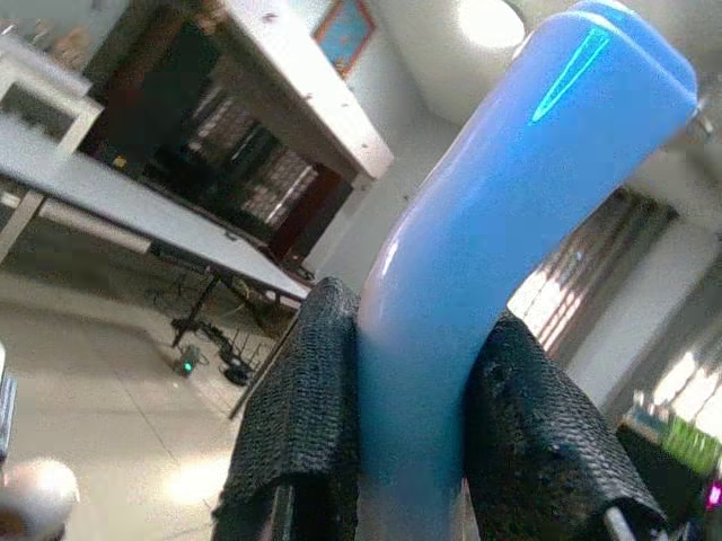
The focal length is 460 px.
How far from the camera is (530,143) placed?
2.63 inches

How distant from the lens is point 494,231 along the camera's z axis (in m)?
0.068

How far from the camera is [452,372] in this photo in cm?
6.9

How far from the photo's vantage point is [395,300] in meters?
0.071

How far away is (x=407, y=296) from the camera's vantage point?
0.069 m

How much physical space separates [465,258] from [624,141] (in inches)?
1.17

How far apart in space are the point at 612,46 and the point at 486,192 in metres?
0.027

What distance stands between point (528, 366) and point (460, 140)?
3.7 centimetres

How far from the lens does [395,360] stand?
0.070m

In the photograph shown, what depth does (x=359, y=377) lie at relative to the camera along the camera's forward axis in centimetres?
7.2

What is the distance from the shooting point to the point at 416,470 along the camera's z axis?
0.072 m

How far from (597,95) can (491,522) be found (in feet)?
0.228

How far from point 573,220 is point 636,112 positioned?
18mm

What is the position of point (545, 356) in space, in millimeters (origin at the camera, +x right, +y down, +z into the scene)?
(29, 15, 73)

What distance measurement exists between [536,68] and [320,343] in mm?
54

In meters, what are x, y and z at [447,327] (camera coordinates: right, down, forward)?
(0.013, 0.009, 0.068)

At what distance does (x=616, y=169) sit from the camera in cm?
7.0

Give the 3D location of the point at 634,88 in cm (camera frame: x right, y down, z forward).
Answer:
(3.9, -2.6, 6.6)
